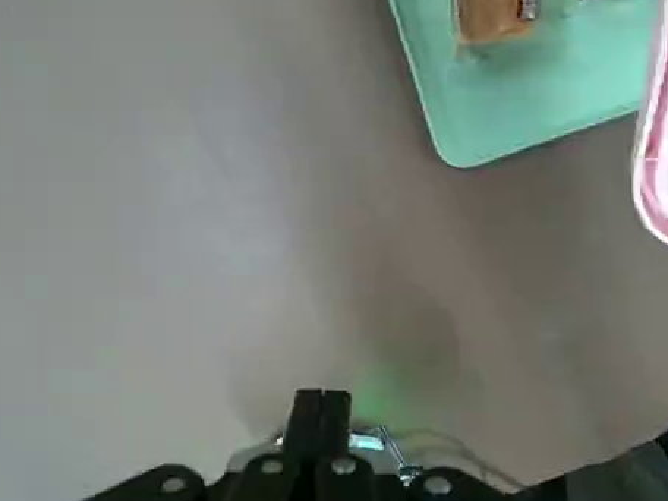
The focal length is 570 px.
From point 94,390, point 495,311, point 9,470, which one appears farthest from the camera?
point 9,470

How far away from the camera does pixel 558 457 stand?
2.555ft

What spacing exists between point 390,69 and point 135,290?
38.8 centimetres

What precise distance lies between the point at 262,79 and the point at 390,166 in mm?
161

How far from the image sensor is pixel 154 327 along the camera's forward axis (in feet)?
2.30

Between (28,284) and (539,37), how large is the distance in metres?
0.63

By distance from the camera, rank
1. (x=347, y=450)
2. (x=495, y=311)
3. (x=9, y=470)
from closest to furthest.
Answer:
(x=347, y=450)
(x=495, y=311)
(x=9, y=470)

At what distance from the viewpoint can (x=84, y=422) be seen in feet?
2.50

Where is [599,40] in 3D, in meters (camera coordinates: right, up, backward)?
(0.269, 0.213, -0.557)

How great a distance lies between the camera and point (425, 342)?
70.4 cm

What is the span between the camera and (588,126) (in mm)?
590

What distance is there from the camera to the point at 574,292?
67.2 centimetres

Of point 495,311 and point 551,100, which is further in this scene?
point 495,311

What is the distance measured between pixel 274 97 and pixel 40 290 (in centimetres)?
36.5

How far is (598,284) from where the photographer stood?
66.8 cm

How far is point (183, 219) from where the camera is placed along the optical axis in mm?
643

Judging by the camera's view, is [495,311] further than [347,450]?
Yes

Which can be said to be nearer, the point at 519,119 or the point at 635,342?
the point at 519,119

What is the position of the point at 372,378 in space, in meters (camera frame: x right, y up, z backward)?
(0.050, -0.163, -0.727)

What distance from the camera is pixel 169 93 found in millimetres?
588

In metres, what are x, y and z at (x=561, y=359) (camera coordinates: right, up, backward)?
(0.289, -0.138, -0.711)

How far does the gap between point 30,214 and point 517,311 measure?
0.57 metres

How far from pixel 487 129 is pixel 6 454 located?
75.1cm
